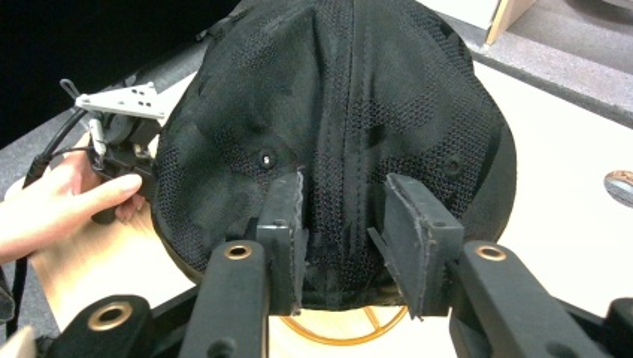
I want to know how far the point at column 565, row 202 is from the point at column 550, row 224.
A: 3.6 cm
B: 7.5 cm

A: 3.6 cm

Can you tell how far the point at column 565, row 202 is from the camera?
A: 17.4 cm
B: 34.8 cm
C: 69.7 cm
D: 8.7 cm

B: 34.8 cm

Need depth of the point at column 111, row 161 from the camera.
A: 51.6 cm
B: 87.6 cm
C: 30.4 cm
D: 17.9 cm

C: 30.4 cm

How far back from the lens is the point at column 55, row 63?
A: 236.0 cm
B: 117.6 cm

B: 117.6 cm

Tell me the distance between the camera and the point at column 550, row 224.
A: 15.6 cm
B: 33.6 cm

B: 33.6 cm

